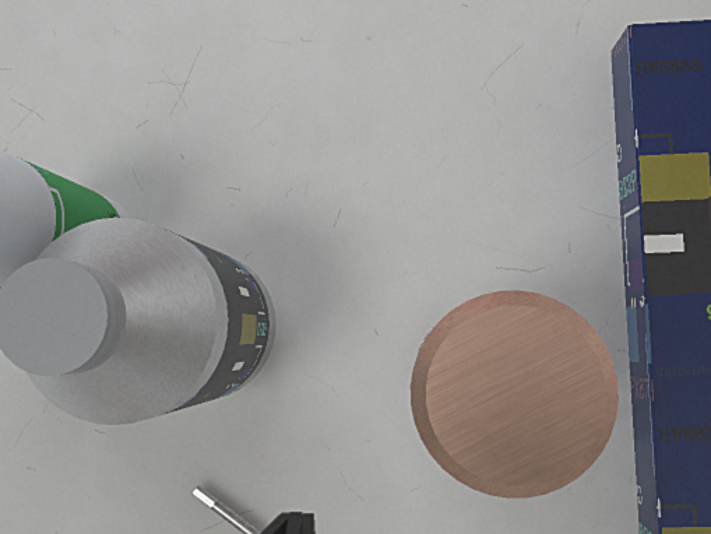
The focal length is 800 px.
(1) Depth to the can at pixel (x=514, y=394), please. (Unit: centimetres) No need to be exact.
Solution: 20 centimetres
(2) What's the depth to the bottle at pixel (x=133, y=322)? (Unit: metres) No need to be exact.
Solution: 0.22 metres
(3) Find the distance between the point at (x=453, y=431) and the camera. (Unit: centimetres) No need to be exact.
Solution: 20 centimetres
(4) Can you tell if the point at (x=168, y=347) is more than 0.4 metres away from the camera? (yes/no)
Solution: no
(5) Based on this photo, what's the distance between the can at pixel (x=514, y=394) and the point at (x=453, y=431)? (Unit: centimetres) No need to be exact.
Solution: 2 centimetres
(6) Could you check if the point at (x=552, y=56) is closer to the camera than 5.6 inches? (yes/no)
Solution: no
